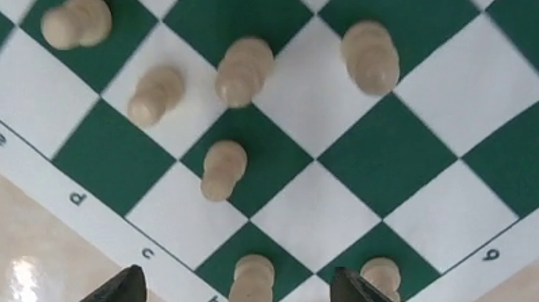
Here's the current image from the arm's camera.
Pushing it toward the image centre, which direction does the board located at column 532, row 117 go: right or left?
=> left
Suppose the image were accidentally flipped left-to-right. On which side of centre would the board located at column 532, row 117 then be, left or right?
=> left
